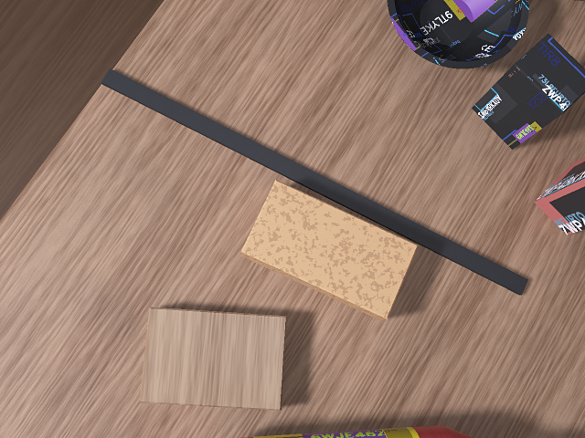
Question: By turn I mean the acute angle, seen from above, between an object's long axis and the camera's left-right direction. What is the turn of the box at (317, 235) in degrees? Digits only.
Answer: 25

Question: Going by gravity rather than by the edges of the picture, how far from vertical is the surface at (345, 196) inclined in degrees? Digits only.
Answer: 90

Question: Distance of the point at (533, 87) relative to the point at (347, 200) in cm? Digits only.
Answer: 11.5

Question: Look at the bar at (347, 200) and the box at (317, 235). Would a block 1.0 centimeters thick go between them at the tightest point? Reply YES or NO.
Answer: NO.

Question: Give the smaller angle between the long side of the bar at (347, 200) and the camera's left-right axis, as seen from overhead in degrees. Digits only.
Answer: 27

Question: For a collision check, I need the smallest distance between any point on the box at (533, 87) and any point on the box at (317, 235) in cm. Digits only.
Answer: 8.9

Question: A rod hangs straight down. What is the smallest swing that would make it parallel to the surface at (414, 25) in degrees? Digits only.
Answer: 50

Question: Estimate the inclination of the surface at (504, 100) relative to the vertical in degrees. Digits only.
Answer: 0

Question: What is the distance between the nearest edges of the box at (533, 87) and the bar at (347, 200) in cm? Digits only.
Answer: 6.8

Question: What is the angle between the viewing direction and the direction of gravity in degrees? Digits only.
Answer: 11

